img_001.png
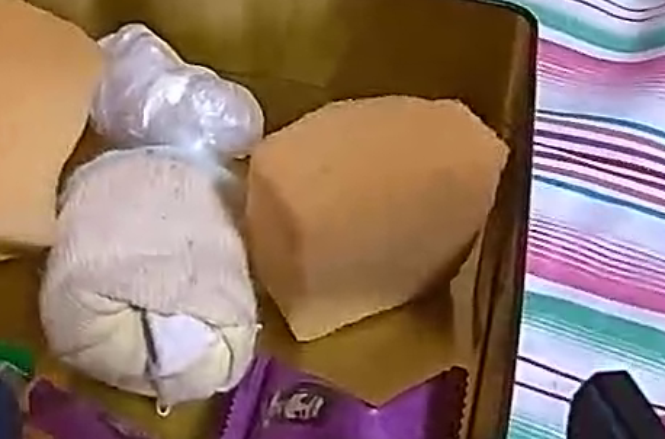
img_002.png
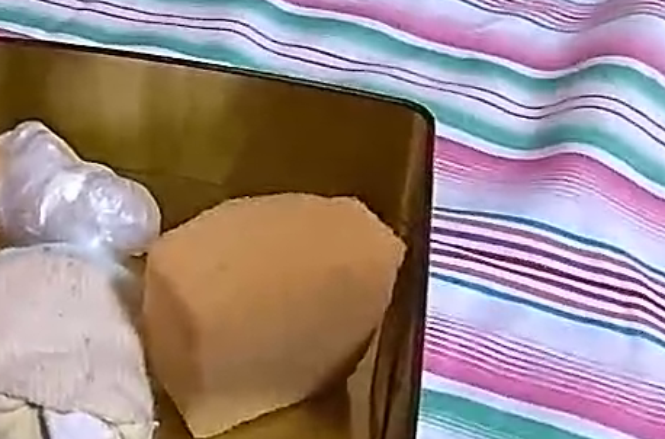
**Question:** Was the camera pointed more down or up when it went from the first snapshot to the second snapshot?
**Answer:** up

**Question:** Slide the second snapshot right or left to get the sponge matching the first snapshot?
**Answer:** right

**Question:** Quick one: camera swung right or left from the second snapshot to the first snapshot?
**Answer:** left

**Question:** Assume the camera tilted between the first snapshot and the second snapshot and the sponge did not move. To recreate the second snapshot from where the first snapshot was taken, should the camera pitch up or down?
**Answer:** up

